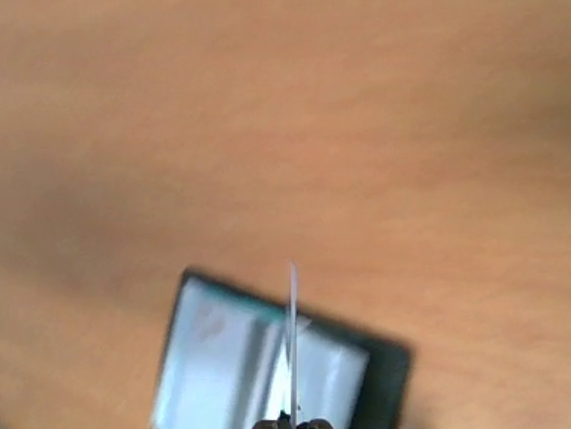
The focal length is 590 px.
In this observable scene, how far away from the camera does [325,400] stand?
281mm

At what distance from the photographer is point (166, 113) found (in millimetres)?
388

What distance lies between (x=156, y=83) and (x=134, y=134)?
38 mm

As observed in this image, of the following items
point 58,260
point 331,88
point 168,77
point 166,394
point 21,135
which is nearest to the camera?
point 331,88

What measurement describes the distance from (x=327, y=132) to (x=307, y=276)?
77 millimetres

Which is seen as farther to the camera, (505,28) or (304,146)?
(304,146)

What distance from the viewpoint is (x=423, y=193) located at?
0.278 meters

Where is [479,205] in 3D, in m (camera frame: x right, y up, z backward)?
(0.087, 0.004, -0.262)

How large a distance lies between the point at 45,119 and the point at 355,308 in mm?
314

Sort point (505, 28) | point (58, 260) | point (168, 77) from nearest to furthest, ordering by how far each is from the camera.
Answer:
1. point (505, 28)
2. point (168, 77)
3. point (58, 260)

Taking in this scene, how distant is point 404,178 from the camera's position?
285 mm

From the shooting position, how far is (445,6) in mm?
282

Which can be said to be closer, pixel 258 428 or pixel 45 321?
pixel 258 428

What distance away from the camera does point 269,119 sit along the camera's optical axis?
1.106ft

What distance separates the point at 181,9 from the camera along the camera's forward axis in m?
0.389

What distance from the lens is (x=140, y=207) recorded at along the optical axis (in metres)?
0.394

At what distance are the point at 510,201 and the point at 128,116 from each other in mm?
267

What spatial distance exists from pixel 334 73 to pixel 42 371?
31.6cm

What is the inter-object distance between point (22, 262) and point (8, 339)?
0.216 feet

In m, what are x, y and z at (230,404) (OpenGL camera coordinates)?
(-0.030, -0.105, -0.317)

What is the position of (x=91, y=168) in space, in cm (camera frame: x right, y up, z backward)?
(-14.2, 3.3, -43.0)

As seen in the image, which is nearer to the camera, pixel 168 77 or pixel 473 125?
pixel 473 125

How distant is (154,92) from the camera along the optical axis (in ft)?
1.303
